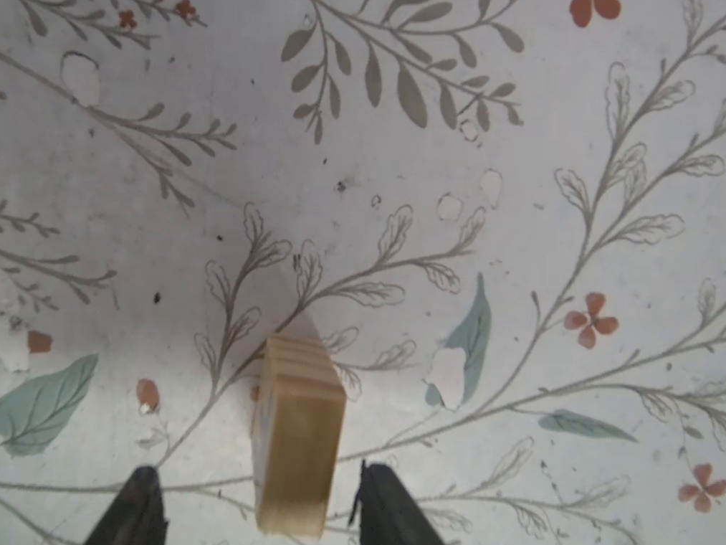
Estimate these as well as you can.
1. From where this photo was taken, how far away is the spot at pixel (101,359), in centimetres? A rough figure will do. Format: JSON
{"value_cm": 12}
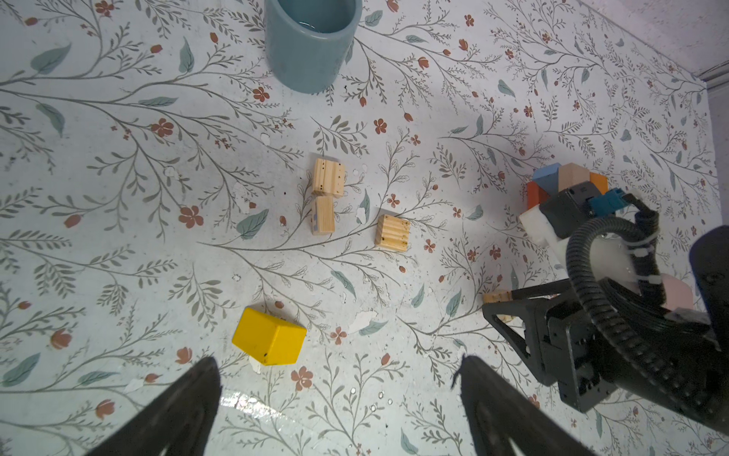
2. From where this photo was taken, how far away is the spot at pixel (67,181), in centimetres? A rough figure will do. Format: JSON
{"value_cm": 20}
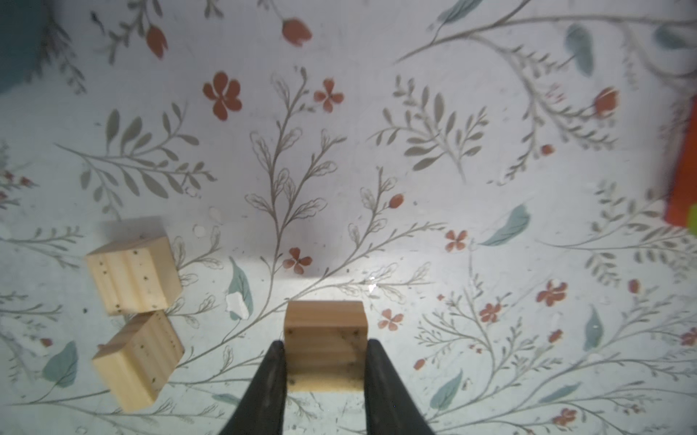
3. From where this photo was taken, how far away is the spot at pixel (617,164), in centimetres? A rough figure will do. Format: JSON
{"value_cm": 12}
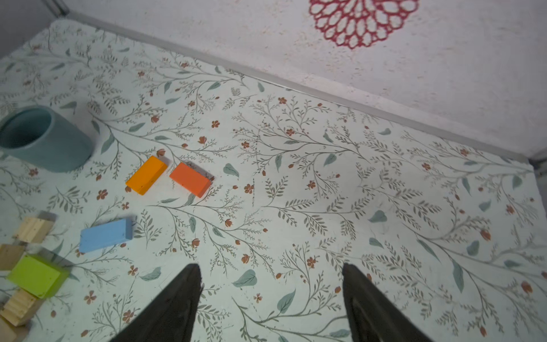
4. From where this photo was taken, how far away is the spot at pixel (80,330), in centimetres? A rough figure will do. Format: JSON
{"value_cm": 24}
